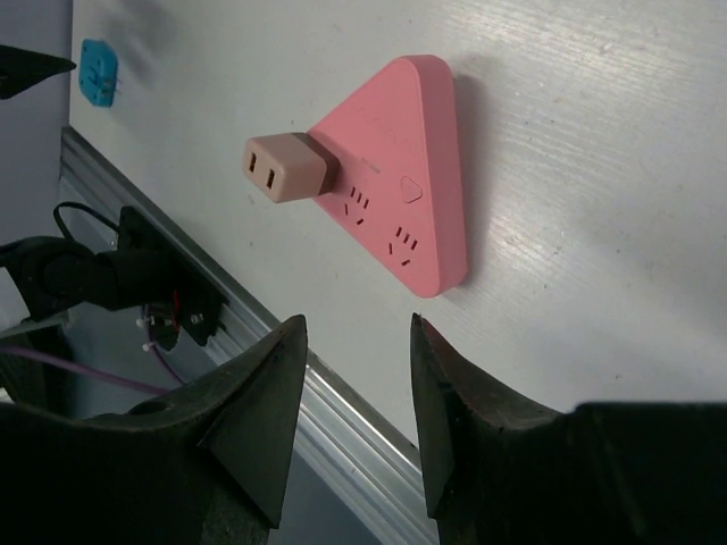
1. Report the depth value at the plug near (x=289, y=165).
Approximately 0.256 meters
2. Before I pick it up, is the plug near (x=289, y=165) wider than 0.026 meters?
Yes
